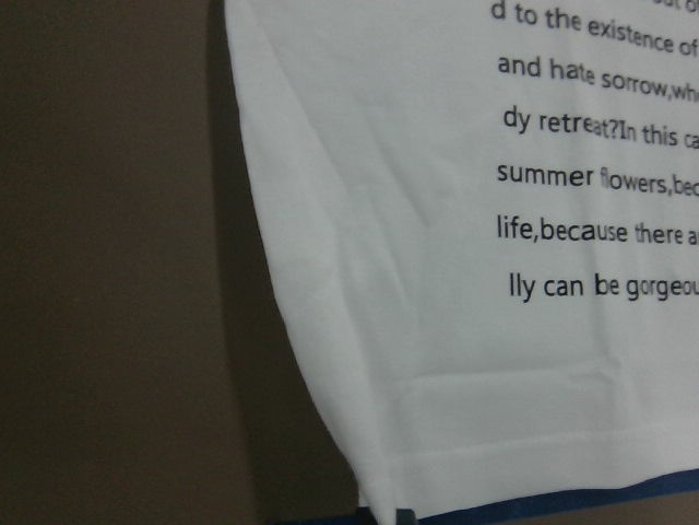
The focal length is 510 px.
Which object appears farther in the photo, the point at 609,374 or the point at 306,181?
the point at 609,374

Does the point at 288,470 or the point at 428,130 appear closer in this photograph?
the point at 288,470

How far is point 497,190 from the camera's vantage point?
7.86 inches

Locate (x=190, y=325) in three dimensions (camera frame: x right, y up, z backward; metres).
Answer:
(-0.051, -0.019, -0.162)

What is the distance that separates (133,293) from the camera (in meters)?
0.158

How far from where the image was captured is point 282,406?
168 mm

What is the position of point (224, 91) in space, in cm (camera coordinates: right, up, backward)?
(-4.3, 5.9, -17.2)

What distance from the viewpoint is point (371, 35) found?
19.0cm

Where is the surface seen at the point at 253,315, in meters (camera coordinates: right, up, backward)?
(-0.032, -0.017, -0.168)

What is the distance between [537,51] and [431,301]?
0.116m

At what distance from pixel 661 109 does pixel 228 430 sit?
0.229 m

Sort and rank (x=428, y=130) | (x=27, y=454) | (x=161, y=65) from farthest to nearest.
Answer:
(x=428, y=130), (x=161, y=65), (x=27, y=454)

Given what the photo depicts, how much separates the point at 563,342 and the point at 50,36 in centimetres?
20.9

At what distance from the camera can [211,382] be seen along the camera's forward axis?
0.162 meters

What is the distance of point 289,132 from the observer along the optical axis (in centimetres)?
17.5

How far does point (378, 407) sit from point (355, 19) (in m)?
0.141

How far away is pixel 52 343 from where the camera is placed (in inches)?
5.89

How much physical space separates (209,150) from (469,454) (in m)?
0.141

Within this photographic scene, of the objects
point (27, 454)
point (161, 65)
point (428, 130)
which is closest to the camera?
point (27, 454)

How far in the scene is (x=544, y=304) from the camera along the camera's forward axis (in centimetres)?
20.1

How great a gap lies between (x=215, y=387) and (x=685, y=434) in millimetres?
197

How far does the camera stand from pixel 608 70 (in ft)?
0.731

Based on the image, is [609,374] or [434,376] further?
[609,374]
